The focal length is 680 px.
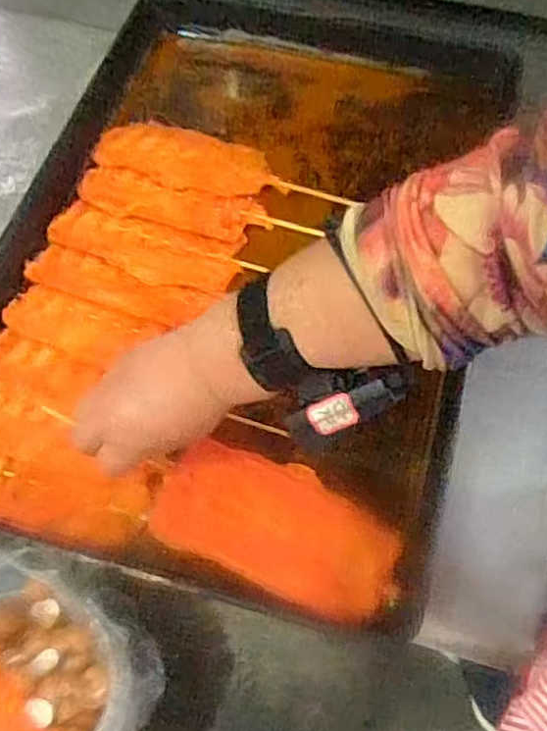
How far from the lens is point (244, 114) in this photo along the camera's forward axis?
28.39 inches

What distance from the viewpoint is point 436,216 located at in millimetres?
314

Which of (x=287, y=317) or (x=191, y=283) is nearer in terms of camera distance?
(x=287, y=317)

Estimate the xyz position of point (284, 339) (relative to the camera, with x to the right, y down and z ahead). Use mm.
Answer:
(6, -13, 370)

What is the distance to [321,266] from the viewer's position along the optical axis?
0.35 meters

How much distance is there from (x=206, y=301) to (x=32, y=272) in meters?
0.15

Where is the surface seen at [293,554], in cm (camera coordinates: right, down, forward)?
(1.4, 13.5, 46.8)

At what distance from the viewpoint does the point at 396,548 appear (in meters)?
0.49

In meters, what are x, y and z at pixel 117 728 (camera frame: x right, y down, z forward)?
(-0.209, 0.486, 0.858)

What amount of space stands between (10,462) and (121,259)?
0.669 ft

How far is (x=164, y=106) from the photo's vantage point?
2.353 feet

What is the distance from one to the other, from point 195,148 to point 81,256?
16.8cm

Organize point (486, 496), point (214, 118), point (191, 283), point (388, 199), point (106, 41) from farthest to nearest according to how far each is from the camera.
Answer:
1. point (106, 41)
2. point (214, 118)
3. point (191, 283)
4. point (486, 496)
5. point (388, 199)

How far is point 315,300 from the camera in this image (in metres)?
0.36

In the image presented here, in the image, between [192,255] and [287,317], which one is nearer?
[287,317]

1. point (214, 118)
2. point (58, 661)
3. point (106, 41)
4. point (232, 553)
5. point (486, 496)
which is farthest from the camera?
point (58, 661)

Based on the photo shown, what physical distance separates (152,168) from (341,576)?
16.76 inches

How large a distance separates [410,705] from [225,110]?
3.172 ft

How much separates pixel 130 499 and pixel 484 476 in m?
0.27

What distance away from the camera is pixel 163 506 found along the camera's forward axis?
471mm

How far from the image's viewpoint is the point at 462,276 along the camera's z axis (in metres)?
0.31

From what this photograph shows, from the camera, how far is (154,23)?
76.7cm

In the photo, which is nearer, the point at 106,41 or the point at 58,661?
the point at 106,41
